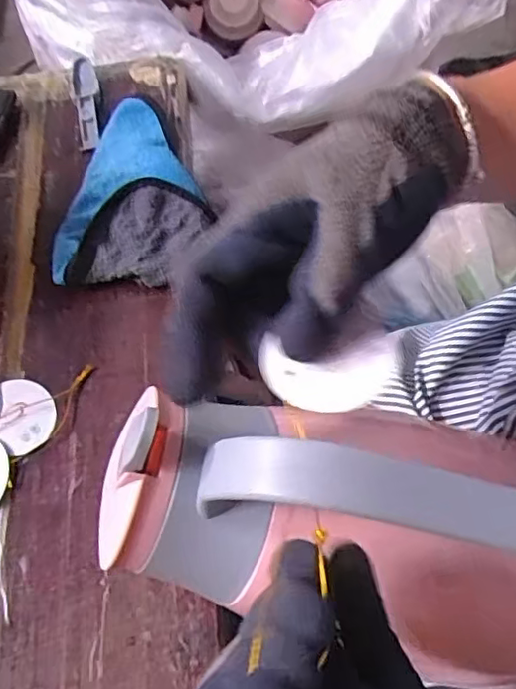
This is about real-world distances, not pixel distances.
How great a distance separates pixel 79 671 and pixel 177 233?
28.4 centimetres

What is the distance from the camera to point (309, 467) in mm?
228

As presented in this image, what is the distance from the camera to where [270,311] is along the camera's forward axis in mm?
269

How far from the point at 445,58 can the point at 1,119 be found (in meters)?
0.43

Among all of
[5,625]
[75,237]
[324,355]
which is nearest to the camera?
[324,355]

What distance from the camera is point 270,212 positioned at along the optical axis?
255 millimetres

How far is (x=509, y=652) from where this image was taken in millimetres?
303

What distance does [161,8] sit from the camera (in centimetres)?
55.6

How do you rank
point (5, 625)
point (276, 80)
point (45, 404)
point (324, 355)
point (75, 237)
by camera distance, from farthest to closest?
point (276, 80), point (75, 237), point (45, 404), point (5, 625), point (324, 355)

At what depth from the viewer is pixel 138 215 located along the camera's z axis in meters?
0.44

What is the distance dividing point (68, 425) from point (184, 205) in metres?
0.18

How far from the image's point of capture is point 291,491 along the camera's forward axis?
225mm

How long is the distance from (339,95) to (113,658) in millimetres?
507

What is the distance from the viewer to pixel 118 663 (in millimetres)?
329

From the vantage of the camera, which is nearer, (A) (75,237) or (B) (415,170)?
(B) (415,170)

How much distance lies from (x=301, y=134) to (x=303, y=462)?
51.0cm

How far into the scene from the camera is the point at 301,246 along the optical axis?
26.0 cm

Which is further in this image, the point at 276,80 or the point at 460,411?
the point at 276,80

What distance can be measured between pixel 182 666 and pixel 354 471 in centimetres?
17.4

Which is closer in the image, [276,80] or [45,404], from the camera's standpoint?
[45,404]

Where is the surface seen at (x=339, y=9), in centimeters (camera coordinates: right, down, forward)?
(8.3, -34.1, 60.5)

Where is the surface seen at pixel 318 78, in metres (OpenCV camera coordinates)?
(0.058, -0.257, 0.575)

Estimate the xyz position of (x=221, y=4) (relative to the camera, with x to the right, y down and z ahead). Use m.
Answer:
(-0.047, -0.439, 0.765)
